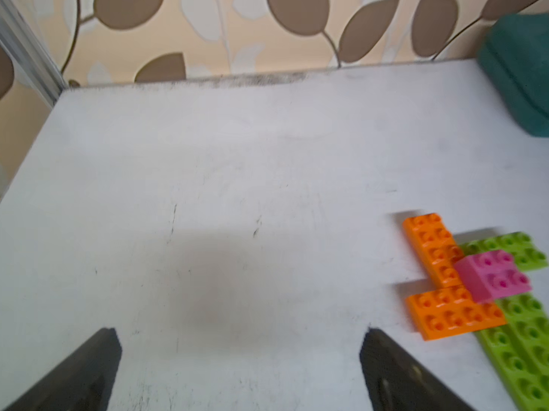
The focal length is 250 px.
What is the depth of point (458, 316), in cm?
19.3
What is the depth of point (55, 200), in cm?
31.2
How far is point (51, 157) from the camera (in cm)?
35.4
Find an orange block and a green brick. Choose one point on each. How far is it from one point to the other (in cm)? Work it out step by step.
Orange block: at (445, 311), depth ≈ 19.9 cm
Green brick: at (517, 243), depth ≈ 22.4 cm
Offset across the image ≈ 9.8 cm
Depth offset = 22.4 - 19.9 = 2.5 cm
Total distance = sqrt(offset across the image^2 + depth offset^2) = sqrt(9.8^2 + 2.5^2) = 10.1 cm
